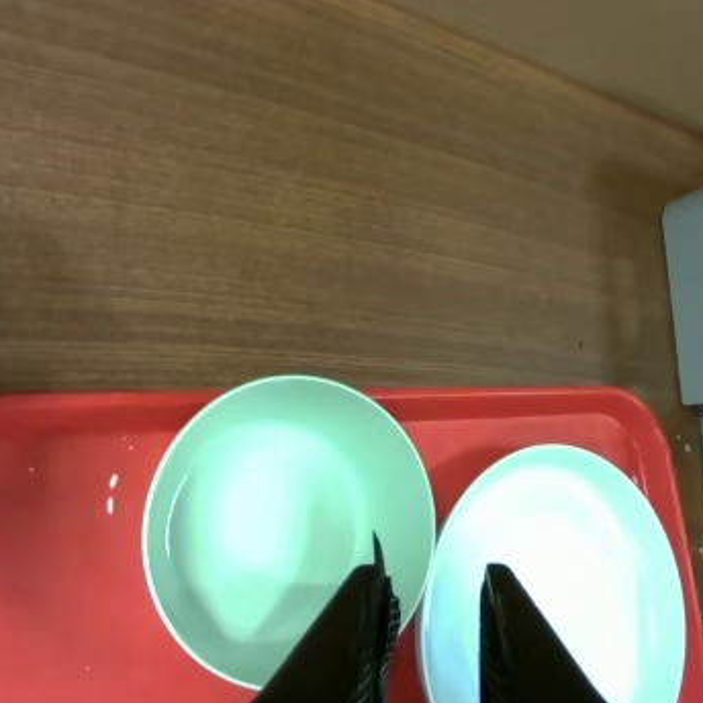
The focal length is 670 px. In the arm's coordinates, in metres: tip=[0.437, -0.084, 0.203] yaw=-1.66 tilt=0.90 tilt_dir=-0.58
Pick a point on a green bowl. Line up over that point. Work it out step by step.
Green bowl: pixel (289, 473)
Going straight down, the gripper lands at: (170, 579)
Error right in the picture ≈ 0.049 m
Error up in the picture ≈ 0.048 m
Picture right, in the arm's axes = (cos(yaw), sin(yaw)) = (cos(-1.66), sin(-1.66)) = (-0.089, -0.996)
Picture up, in the arm's axes = (-sin(yaw), cos(yaw)) = (0.996, -0.089)
Move = error right × picture right + error up × picture up = 0.049 × (-0.089, -0.996) + 0.048 × (0.996, -0.089) = (0.043, -0.053) m
Target = tip + move = (0.437, -0.084) + (0.043, -0.053) = (0.480, -0.137) m
Distance to move = √(0.043² + (-0.053)²) = 0.068 m
Lined up before the move (within 0.02 m)? 0.068 ≥ 0.02, so no
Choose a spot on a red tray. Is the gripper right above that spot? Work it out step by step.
Red tray: pixel (3, 630)
Going straight down, the gripper lands at: (170, 579)
Error right in the picture ≈ -0.054 m
Error up in the picture ≈ -0.018 m
Picture right, in the arm's axes = (cos(yaw), sin(yaw)) = (cos(-1.66), sin(-1.66)) = (-0.089, -0.996)
Picture up, in the arm's axes = (-sin(yaw), cos(yaw)) = (0.996, -0.089)
Move = error right × picture right + error up × picture up = -0.054 × (-0.089, -0.996) + (-0.018) × (0.996, -0.089) = (-0.013, 0.055) m
Target = tip + move = (0.437, -0.084) + (-0.013, 0.055) = (0.424, -0.029) m
Distance to move = √((-0.013)² + 0.055²) = 0.057 m
Lined up (within 0.02 m)? 0.057 ≥ 0.02, so no
